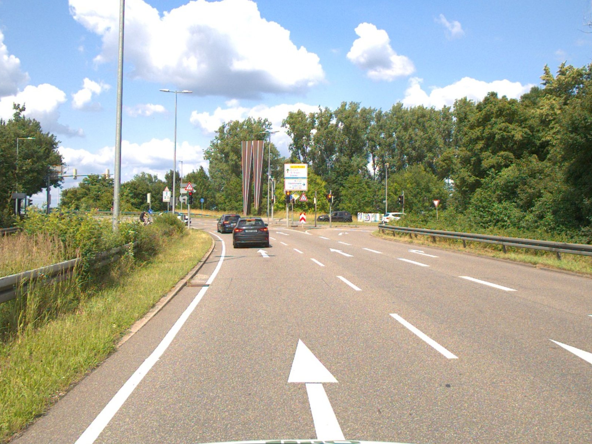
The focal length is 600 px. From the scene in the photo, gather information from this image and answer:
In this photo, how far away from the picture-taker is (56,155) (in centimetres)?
6608

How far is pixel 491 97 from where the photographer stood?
1856 inches

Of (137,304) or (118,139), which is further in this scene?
(118,139)

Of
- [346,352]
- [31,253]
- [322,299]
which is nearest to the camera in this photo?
[346,352]

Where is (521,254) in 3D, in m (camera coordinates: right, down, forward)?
(7.92, 1.08, 21.21)

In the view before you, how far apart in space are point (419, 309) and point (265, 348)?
3.69 metres

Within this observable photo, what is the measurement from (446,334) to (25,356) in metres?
5.09

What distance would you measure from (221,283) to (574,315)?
24.0 feet

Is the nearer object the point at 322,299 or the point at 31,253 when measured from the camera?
the point at 31,253

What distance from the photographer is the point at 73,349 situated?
611 centimetres

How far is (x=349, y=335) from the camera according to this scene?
778 cm

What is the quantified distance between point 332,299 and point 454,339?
12.5 ft

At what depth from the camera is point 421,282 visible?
1379 cm

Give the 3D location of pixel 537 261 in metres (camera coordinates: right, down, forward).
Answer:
(7.77, 1.20, 19.44)

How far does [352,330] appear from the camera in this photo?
26.6 feet

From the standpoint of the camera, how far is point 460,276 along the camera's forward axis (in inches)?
601

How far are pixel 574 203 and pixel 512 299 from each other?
51.2 feet

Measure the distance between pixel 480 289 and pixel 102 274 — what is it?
7786 millimetres

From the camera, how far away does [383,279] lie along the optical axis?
577 inches

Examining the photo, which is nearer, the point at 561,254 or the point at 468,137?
the point at 561,254

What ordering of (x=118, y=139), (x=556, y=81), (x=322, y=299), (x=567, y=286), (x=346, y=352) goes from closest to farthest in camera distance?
(x=346, y=352), (x=322, y=299), (x=567, y=286), (x=118, y=139), (x=556, y=81)

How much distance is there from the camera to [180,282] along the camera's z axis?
1317cm

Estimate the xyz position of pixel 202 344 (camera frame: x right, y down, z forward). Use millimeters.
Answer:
(-1124, 1400, 7147)
